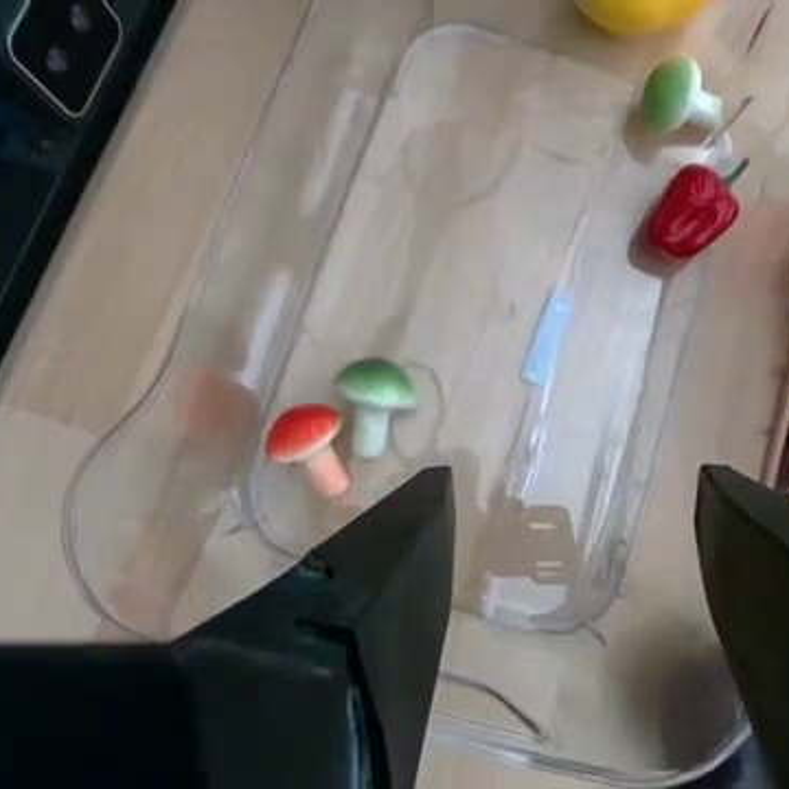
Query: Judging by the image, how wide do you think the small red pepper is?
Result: about 37mm
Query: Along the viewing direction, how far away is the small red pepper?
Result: about 270mm
